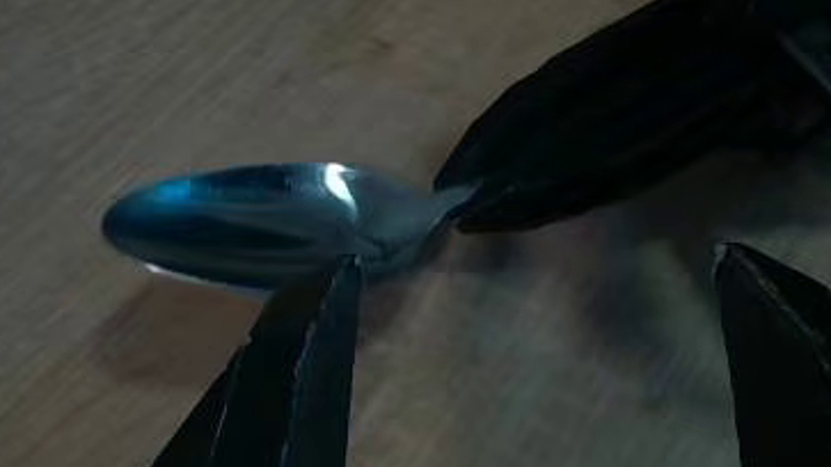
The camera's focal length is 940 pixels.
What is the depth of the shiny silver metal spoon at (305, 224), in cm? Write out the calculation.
Real span: about 7.3 cm
Opposite edges: (107, 237), (449, 216)
Apparent span = sqrt((449 - 107)^2 + (237 - 216)^2) = 343 px
Depth = focal length * real span / apparent span = 940 * 7.3 / 343 = 20.0 cm
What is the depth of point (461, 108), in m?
0.245
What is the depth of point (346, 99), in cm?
24.8
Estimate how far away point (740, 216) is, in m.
0.222
